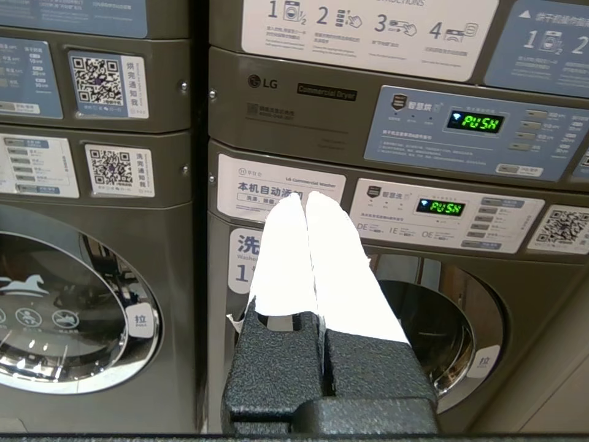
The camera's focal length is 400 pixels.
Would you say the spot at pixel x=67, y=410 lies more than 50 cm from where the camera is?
yep
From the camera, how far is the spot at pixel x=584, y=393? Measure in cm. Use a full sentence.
From the lens, the spot at pixel x=584, y=393 is about 87.9 cm away.
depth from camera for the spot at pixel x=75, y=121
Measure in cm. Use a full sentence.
Along the camera's viewing axis, the spot at pixel x=75, y=121 is 56.6 cm out.
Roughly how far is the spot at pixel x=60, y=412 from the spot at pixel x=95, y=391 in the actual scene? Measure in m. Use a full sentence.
distance from the spot at pixel x=60, y=412 to the spot at pixel x=95, y=391 is roughly 0.155 m
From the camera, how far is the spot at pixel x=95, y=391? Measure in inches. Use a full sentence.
Seen from the camera, the spot at pixel x=95, y=391 lies at a depth of 37.7 in.
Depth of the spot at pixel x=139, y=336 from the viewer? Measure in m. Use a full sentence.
The spot at pixel x=139, y=336 appears at a camera distance of 0.851 m.
